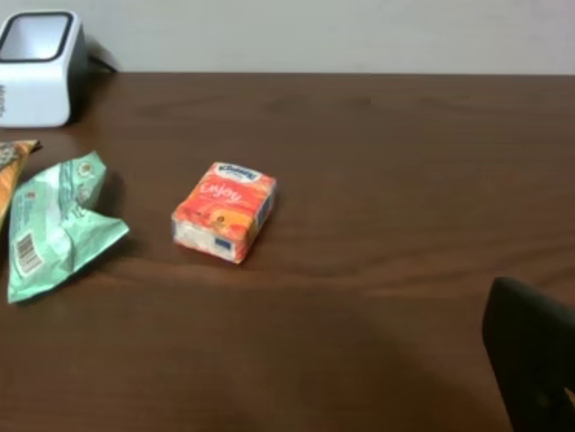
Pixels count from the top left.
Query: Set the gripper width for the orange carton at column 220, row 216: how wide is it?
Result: 5.3 cm.
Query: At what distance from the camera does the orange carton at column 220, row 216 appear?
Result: 33.0 cm.
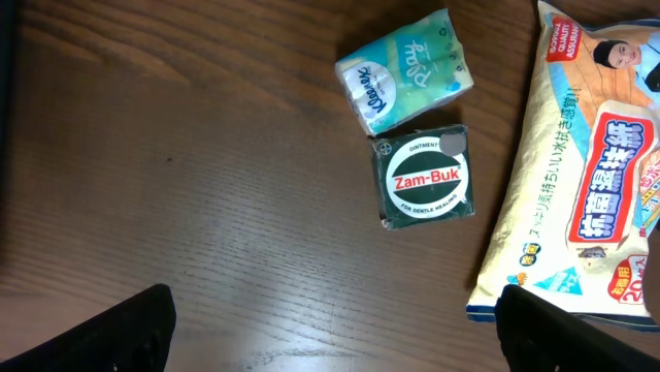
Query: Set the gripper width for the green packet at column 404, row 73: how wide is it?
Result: 5.1 cm.
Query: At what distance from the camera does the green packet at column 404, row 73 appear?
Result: 20.3 cm.
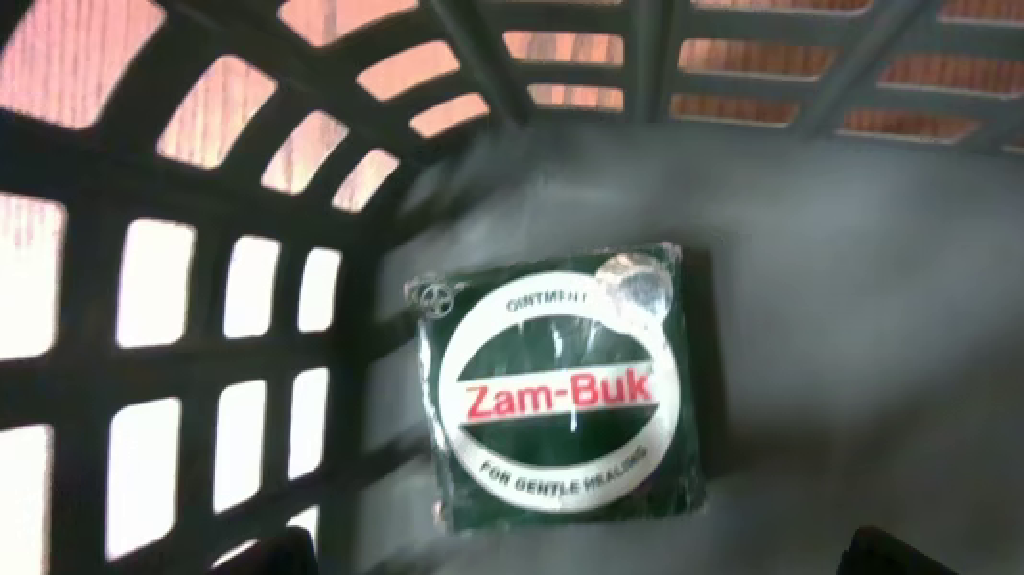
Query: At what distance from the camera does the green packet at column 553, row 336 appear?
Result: 14.5 cm.
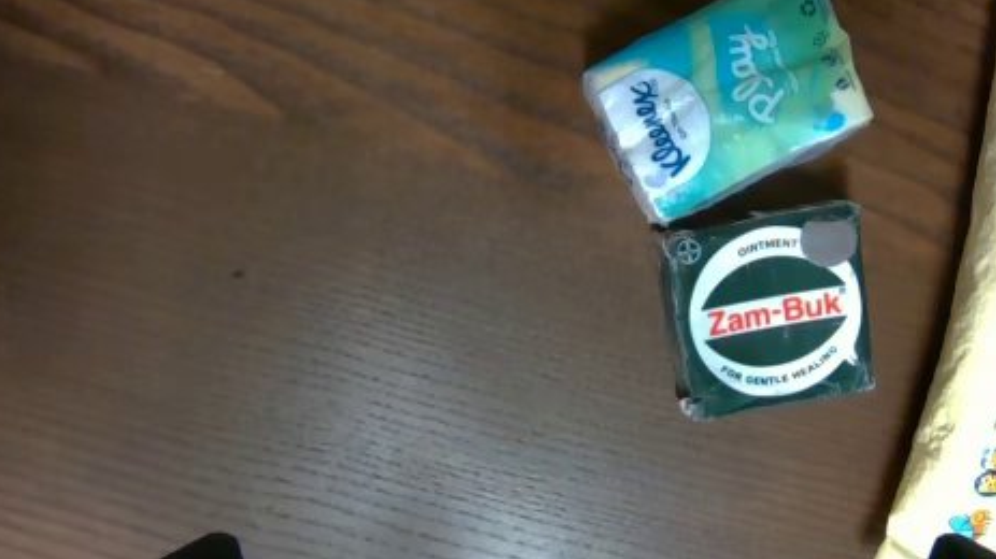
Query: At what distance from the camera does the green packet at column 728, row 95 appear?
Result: 20.3 cm.
